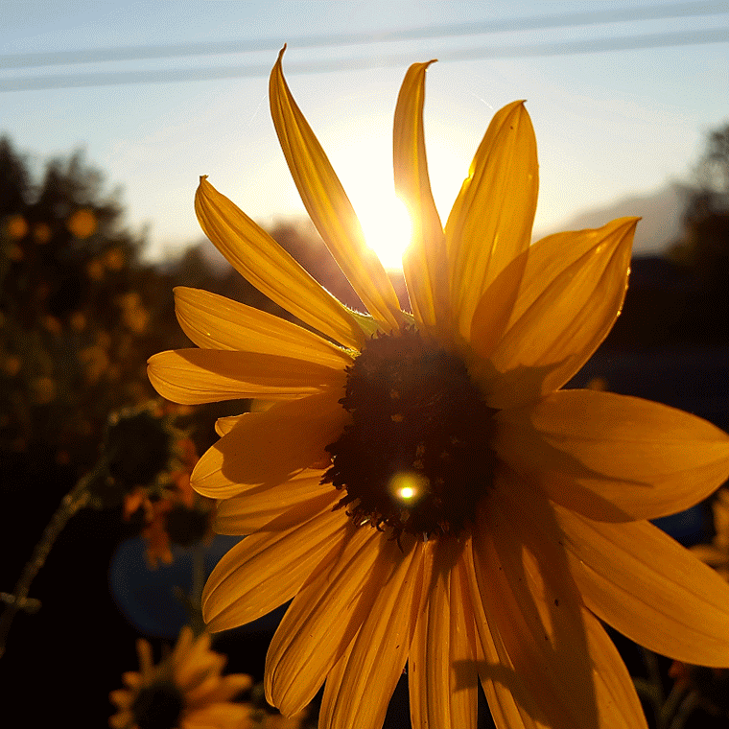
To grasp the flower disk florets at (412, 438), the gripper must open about 3.2 cm.
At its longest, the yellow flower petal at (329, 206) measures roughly 4.1 cm.
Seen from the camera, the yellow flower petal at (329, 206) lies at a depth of 16.9 cm.
